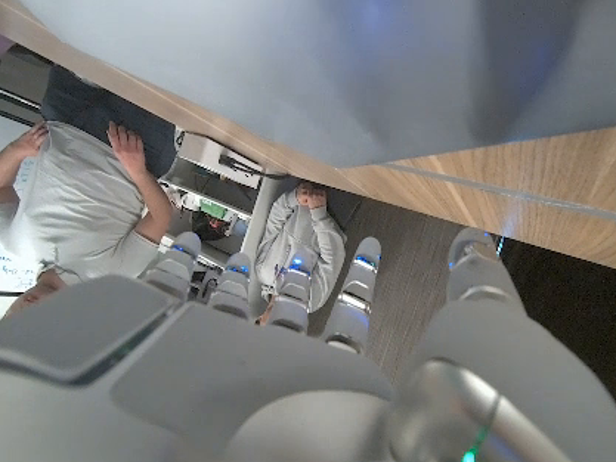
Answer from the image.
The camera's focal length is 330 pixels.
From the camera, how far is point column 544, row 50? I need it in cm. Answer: 8.3 centimeters
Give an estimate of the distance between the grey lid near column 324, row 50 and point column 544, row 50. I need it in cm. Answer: 7.7 centimeters
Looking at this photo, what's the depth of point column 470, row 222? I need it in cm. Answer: 42.5 centimeters
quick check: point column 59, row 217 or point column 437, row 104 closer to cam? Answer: point column 437, row 104
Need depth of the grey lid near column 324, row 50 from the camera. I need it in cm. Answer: 13.1 centimeters
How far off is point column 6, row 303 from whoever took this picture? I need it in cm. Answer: 190.3 centimeters
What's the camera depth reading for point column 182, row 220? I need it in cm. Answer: 213.4 centimeters
